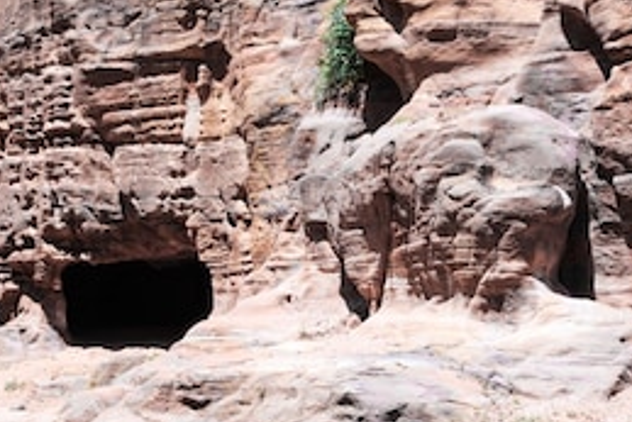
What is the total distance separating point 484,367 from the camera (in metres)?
8.26

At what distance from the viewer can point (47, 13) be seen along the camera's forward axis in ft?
56.4

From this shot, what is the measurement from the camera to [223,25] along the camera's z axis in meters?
15.3

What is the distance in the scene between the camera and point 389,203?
420 inches

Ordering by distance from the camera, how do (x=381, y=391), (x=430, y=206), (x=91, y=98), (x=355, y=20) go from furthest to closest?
1. (x=91, y=98)
2. (x=355, y=20)
3. (x=430, y=206)
4. (x=381, y=391)

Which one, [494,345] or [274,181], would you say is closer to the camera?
[494,345]

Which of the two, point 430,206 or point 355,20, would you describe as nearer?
point 430,206

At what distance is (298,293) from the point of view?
42.0 ft

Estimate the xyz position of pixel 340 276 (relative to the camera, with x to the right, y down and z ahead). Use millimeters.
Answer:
(266, 714, 12528)

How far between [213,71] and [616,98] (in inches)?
277

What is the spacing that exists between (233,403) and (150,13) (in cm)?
885

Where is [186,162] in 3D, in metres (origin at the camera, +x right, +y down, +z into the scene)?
(-1.75, -0.66, 15.70)

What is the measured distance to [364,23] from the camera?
12.2 metres

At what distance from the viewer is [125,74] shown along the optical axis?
641 inches

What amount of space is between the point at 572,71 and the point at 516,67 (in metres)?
0.63

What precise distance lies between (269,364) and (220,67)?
7592 millimetres

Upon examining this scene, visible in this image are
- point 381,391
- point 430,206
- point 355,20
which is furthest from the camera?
point 355,20

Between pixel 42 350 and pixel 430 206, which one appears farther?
pixel 42 350

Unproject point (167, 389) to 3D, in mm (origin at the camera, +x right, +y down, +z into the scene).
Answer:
(-1107, 1327, 8633)

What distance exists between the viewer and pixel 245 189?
1460 cm

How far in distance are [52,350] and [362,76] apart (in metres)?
6.97

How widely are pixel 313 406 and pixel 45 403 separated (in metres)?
7.26

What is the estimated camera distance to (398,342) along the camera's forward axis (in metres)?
9.14
